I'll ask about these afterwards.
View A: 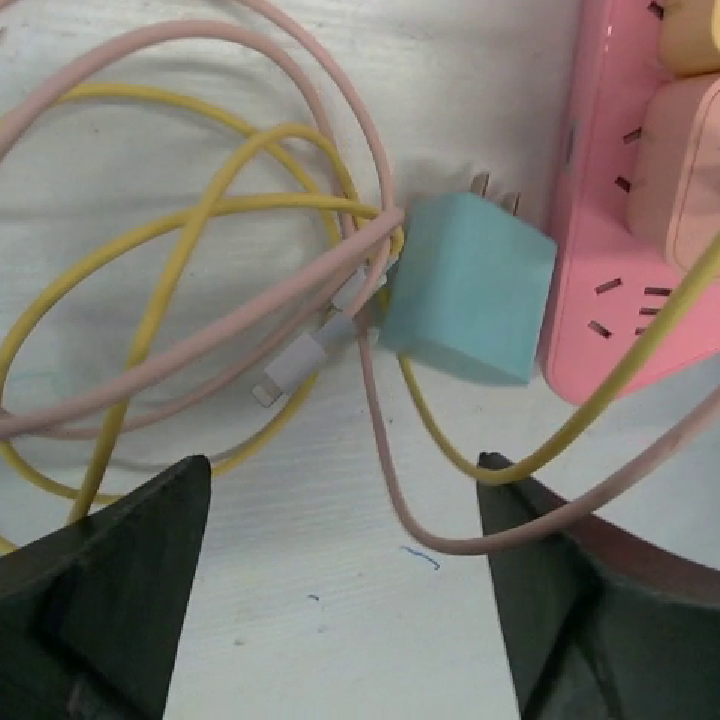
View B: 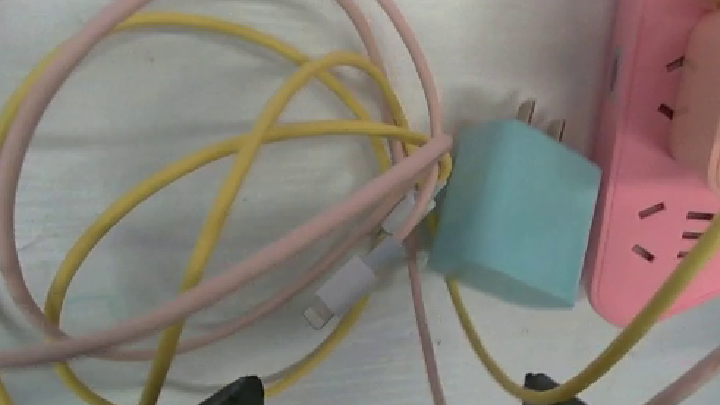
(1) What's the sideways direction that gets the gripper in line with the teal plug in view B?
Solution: right
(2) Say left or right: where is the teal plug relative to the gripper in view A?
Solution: right
